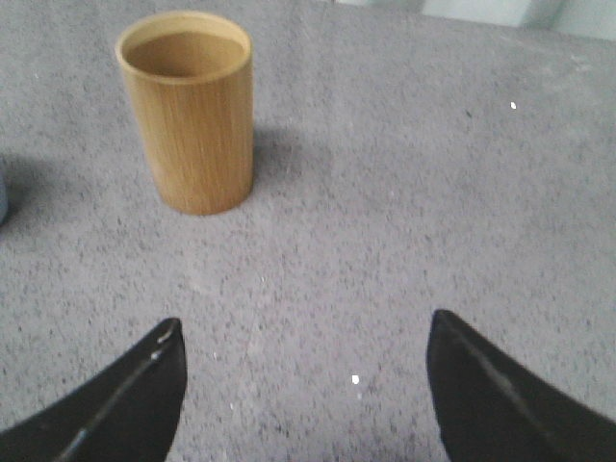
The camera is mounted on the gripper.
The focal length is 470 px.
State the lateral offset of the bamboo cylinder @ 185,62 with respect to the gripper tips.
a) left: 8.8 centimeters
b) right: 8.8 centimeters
a) left: 8.8 centimeters
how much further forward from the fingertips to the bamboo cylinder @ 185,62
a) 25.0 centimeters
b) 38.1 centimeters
a) 25.0 centimeters
